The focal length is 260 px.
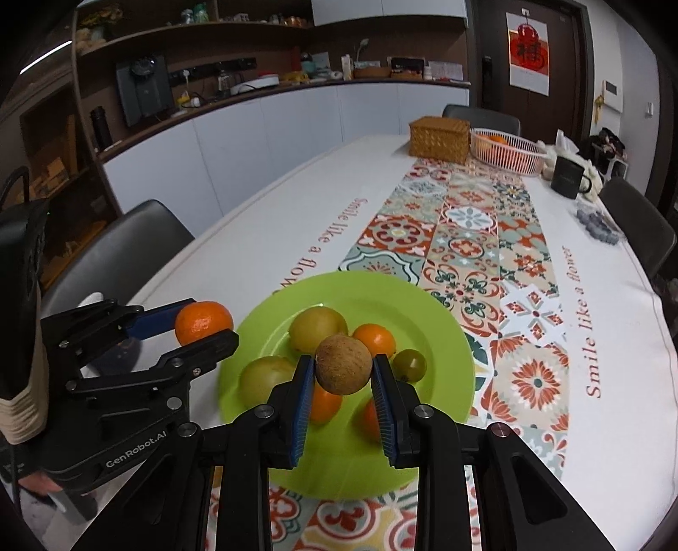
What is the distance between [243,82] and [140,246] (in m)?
1.336

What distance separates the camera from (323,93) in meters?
1.319

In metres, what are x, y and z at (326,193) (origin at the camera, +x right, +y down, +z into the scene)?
(-0.034, -0.196, 0.494)

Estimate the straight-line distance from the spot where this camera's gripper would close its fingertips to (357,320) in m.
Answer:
0.127

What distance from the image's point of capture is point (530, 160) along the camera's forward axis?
1.646ft

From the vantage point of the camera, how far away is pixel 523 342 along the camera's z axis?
21.9cm

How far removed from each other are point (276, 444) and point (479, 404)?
0.619 ft

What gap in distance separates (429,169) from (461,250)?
0.332m

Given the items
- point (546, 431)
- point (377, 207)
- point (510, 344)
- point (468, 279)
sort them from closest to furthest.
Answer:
point (546, 431) < point (510, 344) < point (468, 279) < point (377, 207)

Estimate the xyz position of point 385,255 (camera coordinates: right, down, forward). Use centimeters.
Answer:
(5.5, -4.8, 33.5)

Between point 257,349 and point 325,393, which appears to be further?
point 257,349

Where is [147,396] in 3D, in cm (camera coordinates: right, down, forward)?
(-8.9, 4.8, 8.7)

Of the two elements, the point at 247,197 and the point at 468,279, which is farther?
the point at 247,197

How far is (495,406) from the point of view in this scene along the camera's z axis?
18.1cm

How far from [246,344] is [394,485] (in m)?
0.177

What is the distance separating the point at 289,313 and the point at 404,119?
1713 millimetres

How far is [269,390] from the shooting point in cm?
16.9

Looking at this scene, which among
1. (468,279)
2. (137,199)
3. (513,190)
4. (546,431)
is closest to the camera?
(546,431)

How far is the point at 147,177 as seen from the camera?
0.647m

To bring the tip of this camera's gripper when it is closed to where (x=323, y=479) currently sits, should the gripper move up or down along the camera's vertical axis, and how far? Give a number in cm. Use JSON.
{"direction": "down", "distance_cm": 9.3}

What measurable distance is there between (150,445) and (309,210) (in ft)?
1.418

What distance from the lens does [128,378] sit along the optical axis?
0.278 ft

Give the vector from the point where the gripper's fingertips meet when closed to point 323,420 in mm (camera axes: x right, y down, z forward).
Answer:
(-15, 58, 47)

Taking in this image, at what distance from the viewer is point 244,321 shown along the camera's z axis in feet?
0.814

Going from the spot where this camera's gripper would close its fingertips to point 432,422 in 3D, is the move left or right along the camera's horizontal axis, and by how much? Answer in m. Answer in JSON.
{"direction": "right", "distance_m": 0.026}

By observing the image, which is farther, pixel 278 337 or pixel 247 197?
pixel 247 197

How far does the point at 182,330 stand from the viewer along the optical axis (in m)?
0.140
